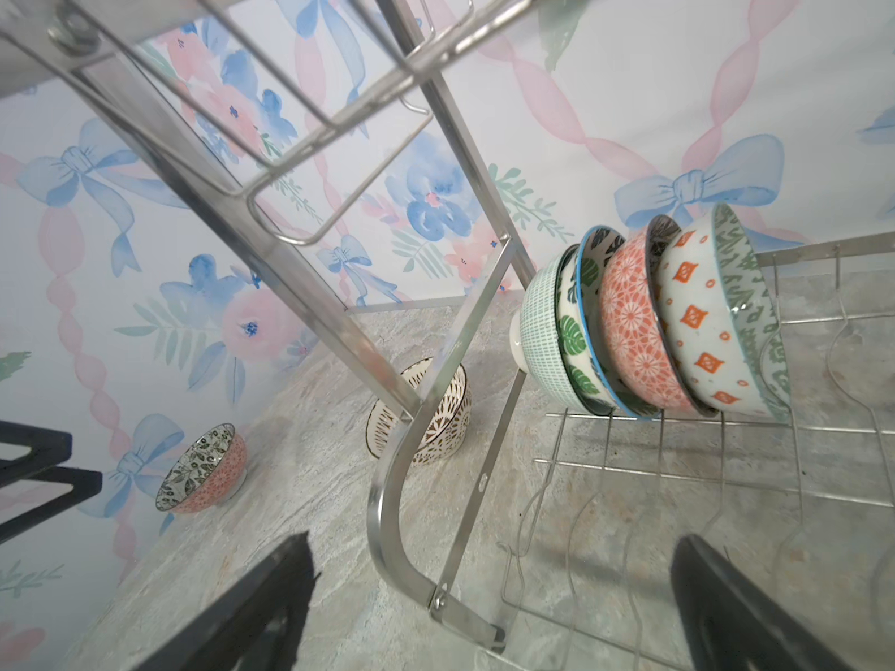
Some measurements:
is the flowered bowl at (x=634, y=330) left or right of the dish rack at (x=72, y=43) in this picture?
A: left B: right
B
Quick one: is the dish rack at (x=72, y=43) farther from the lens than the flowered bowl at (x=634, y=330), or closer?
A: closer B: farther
A
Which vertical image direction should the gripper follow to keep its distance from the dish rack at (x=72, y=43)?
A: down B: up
A
